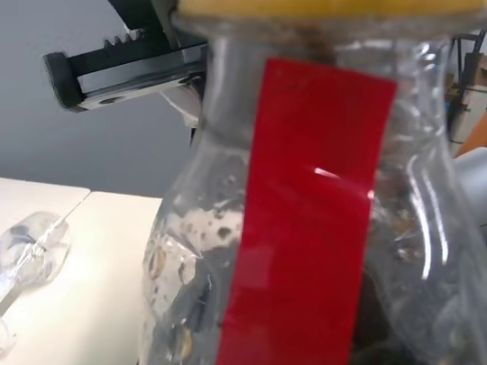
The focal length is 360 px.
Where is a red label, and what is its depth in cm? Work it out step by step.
Location: (296, 252)
Opposite edges: (241, 244), (362, 265)
Apparent size = √((362 − 241)² + (265 − 244)²) = 123 px
Physical size ≈ 2.3 cm
Depth = focal length × physical size / apparent size = 360 × 2.3 / 123 = 6.7 cm
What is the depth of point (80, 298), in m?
0.392
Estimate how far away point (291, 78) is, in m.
0.067
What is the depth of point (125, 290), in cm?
41.3
